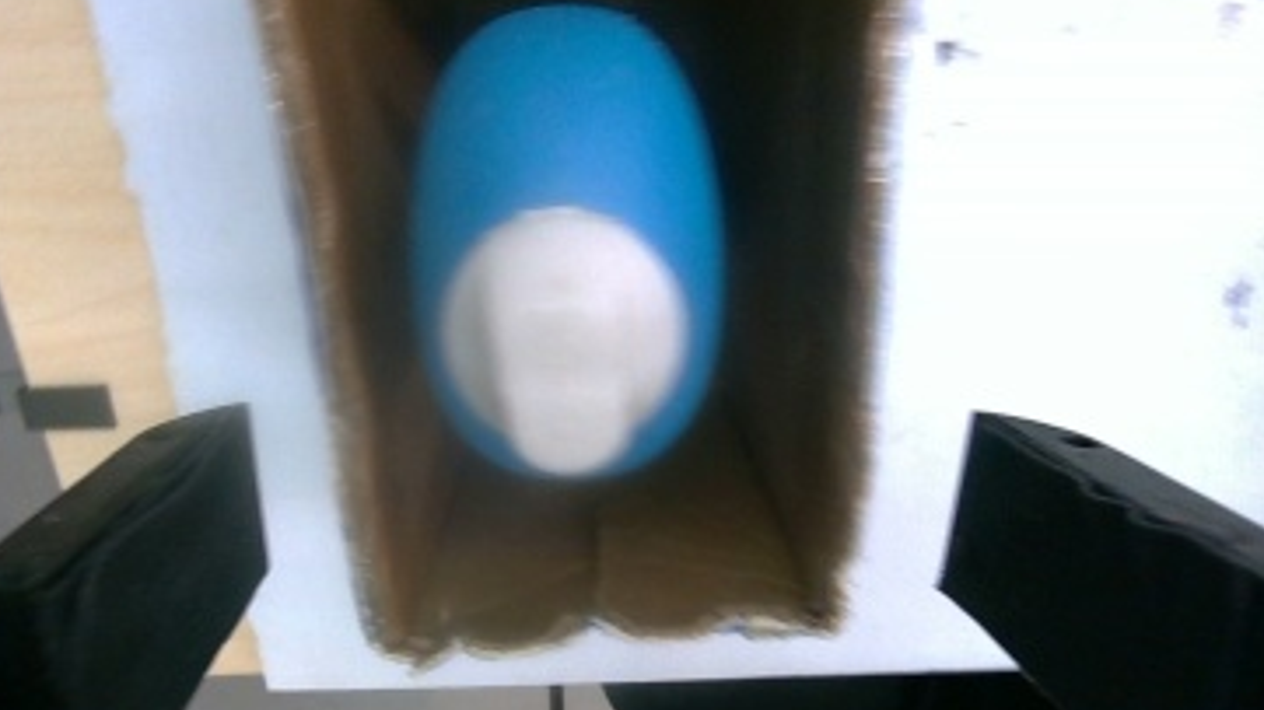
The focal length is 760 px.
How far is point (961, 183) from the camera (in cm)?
27.3
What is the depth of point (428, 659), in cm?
16.4
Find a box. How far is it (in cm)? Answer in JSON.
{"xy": [688, 550], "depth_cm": 17.1}
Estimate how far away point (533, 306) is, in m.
0.096
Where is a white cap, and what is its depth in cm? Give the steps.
Pixel: (565, 306)
Edges: (469, 253), (653, 410)
Apparent span = sqrt((653 - 469)**2 + (410 - 253)**2) = 242 px
Real span ~ 3.2 cm
Distance = focal length * real span / apparent span = 760 * 3.2 / 242 = 10.0 cm
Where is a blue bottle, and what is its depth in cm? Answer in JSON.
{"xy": [568, 260], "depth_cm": 9.6}
